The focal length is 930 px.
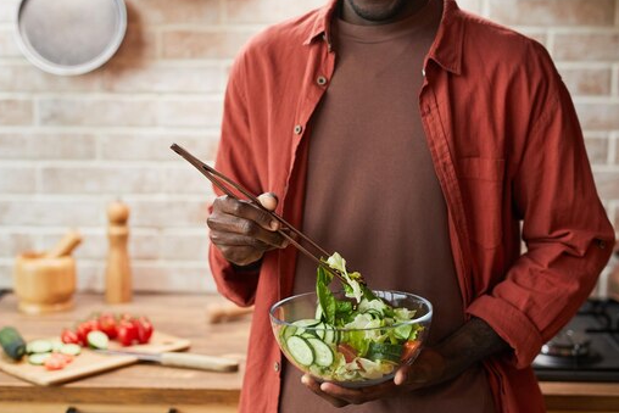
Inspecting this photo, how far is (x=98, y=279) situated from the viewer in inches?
94.0

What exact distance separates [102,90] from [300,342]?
48.7 inches

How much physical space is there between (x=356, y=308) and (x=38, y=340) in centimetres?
85

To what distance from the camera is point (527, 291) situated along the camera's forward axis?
1.49 meters

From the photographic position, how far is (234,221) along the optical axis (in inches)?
56.2

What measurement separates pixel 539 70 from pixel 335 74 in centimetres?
33

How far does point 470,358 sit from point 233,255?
1.35 feet

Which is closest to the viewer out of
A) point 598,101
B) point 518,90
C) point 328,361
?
point 328,361

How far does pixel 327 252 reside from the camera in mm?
1473

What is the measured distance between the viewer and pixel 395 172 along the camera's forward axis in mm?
1501

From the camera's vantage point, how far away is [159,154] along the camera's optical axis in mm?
2326

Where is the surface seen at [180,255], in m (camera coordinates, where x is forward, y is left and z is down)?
(2.37, 0.33, 0.12)

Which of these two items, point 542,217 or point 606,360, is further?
point 606,360

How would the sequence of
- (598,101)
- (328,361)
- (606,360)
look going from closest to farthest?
(328,361) → (606,360) → (598,101)

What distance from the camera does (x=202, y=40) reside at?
2281mm

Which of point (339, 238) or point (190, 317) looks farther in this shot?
point (190, 317)

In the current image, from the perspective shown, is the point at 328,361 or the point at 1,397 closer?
the point at 328,361

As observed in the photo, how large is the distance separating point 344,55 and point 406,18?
0.12 metres

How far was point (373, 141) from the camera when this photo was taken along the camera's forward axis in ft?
4.96

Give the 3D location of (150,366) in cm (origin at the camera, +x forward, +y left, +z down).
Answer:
(185, 32, 32)

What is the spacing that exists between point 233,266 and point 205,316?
1.97 feet

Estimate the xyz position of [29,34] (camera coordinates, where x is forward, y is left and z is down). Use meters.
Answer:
(2.25, 0.68, -0.42)

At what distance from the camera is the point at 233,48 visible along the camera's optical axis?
2.28m
